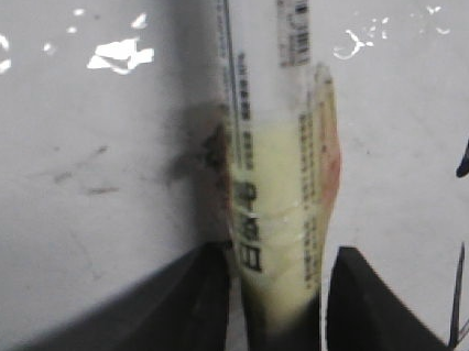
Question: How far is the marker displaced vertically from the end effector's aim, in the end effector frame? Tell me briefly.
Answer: Estimate: 3.4 centimeters up.

